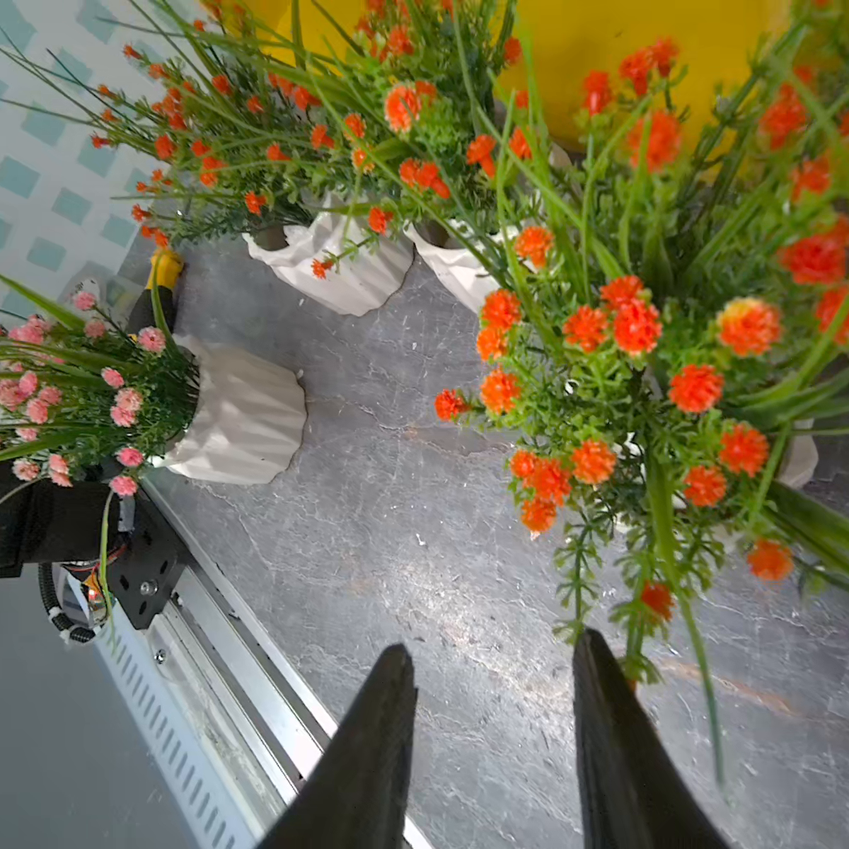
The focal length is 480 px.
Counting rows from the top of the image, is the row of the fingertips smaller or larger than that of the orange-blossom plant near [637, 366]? Larger.
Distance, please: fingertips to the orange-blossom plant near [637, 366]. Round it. 7 cm.
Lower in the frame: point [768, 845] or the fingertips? Point [768, 845].
